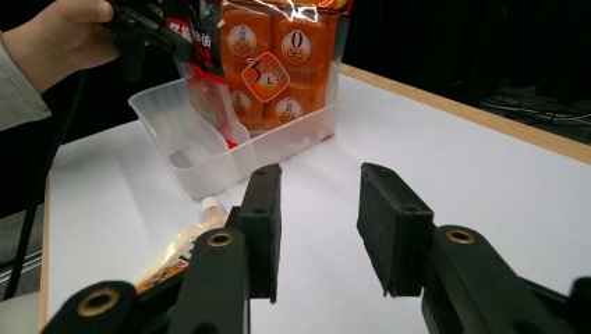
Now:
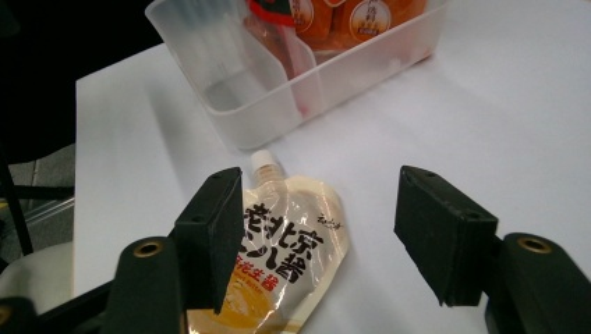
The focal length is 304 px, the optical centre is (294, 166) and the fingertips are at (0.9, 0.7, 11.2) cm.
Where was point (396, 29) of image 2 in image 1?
[303, 118]
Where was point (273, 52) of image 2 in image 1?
[219, 130]
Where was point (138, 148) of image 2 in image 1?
[109, 200]
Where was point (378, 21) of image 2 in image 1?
[294, 112]
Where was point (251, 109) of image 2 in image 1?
[204, 167]
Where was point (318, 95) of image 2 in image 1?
[252, 159]
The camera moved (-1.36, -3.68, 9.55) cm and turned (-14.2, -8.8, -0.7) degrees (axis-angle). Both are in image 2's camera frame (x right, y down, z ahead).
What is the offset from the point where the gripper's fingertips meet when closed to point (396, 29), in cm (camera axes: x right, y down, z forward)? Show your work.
Match in image 1: (303, 118)
Lens distortion: small
With the camera's turn undone = (303, 118) rotated by (14.2, 8.8, 0.7) degrees = (354, 35)
Parallax in x = 354 - 396 = -42 px
Pixels from centre = 354 - 294 = 60 px
Depth = (focal length × move right - pixels from centre × move ahead) / parallax = (304 × (-1.36) - 60 × 9.55) / (-42) = (-413.44 - 573) / (-42) = -986.44 / (-42) = 23.5 cm
Right of the camera = (x - centre x) × depth / focal length = (396 - 294) × 23.5 / 304 = 7.9 cm
Down from the camera = (y - centre y) × depth / focal length = (29 - 166) × 23.5 / 304 = -10.6 cm
From the fingertips = (right, down, depth) - fingertips = (7.9, -10.6, 23.5) - (0.9, 0.7, 11.2) = (7.0, -11.3, 12.3) cm
Between the fingers? no
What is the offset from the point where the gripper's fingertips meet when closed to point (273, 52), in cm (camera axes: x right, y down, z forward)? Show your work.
Match in image 1: (219, 130)
Lens distortion: small
With the camera's turn undone = (219, 130) rotated by (14.2, 8.8, 0.7) degrees = (265, 51)
Parallax in x = 265 - 273 = -8 px, too small to triangulate
Estimated depth ≈ 24.3 cm
Right of the camera = (x - centre x) × depth / focal length = (273 - 294) × 24.3 / 304 = -1.7 cm
Down from the camera = (y - centre y) × depth / focal length = (52 - 166) × 24.3 / 304 = -9.1 cm
From the fingertips = (right, down, depth) - fingertips = (-1.7, -9.1, 24.3) - (0.9, 0.7, 11.2) = (-2.6, -9.8, 13.1) cm
Between the fingers? no
